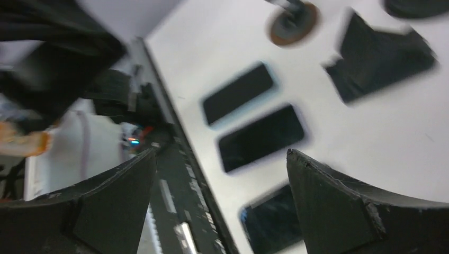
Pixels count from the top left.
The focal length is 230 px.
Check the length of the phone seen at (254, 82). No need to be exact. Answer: 14 cm
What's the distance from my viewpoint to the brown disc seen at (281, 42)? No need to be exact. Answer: 41 cm
